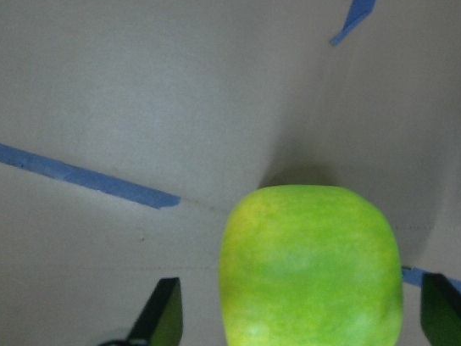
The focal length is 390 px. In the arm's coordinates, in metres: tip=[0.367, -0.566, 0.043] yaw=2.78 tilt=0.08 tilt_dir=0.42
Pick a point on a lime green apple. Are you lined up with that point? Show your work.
Lime green apple: at (310, 273)
Where the gripper would land: (298, 284)
Gap right in the picture ≈ 0.004 m
Gap up in the picture ≈ 0.018 m
Picture right, in the arm's axes = (cos(yaw), sin(yaw)) = (cos(2.78), sin(2.78)) = (-0.935, 0.354)
Picture up, in the arm's axes = (-sin(yaw), cos(yaw)) = (-0.354, -0.935)
Move = gap right · picture right + gap up · picture up = 0.004 · (-0.935, 0.354) + 0.018 · (-0.354, -0.935) = (-0.010, -0.015) m
Goal = tip + move = (0.367, -0.566) + (-0.010, -0.015) = (0.357, -0.581) m
Distance to move = √((-0.010)² + (-0.015)²) = 0.018 m
Lined up (within 0.02 m)? 0.018 < 0.02, so yes
